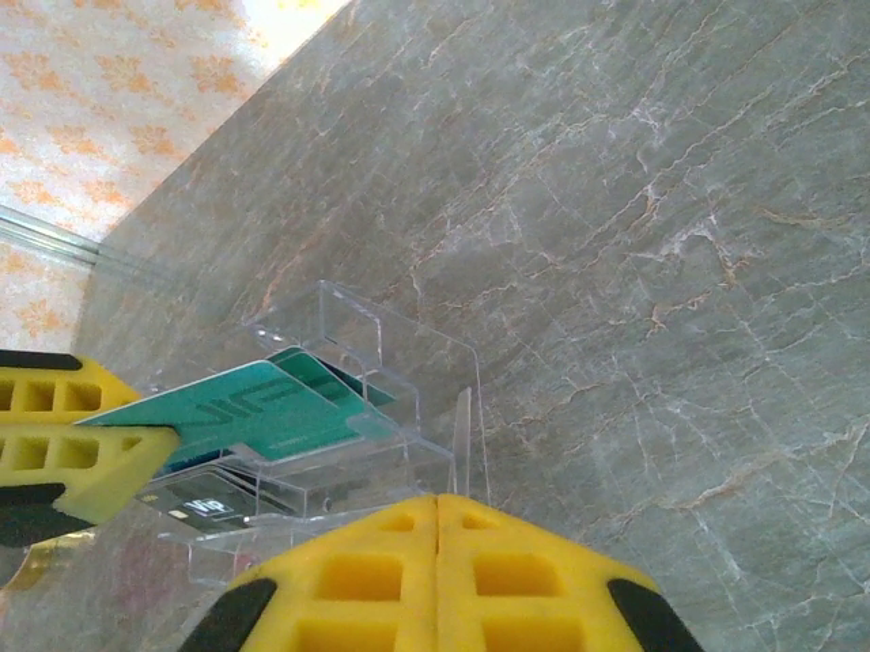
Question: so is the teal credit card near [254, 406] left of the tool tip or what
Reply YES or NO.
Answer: YES

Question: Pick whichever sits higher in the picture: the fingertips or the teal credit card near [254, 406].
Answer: the teal credit card near [254, 406]

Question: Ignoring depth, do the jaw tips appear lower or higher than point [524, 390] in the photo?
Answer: lower

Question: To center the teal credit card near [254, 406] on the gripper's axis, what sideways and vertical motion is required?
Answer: left 70 millimetres, down 44 millimetres

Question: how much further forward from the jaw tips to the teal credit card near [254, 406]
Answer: approximately 97 millimetres

